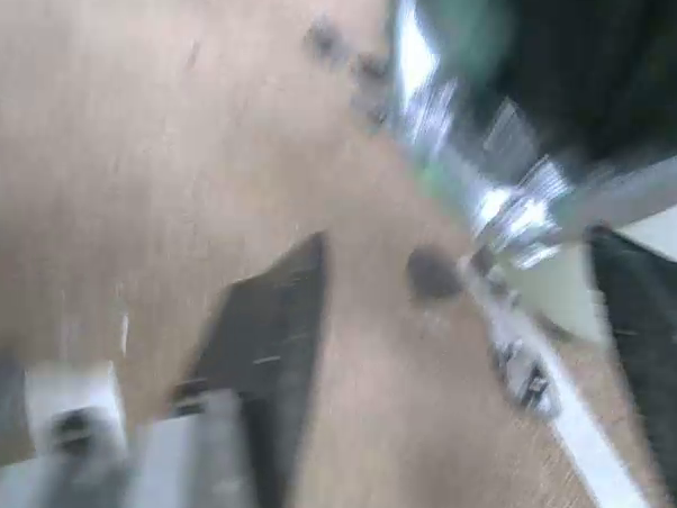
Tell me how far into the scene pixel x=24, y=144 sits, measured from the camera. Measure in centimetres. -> 49.9 centimetres
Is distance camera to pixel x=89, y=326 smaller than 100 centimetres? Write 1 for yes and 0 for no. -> 1
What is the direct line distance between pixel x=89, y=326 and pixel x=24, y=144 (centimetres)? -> 15.4 centimetres
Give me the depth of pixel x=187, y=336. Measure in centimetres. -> 44.2 centimetres
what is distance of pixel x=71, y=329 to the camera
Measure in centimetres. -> 42.3 centimetres
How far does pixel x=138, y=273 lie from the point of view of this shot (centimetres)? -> 46.1 centimetres
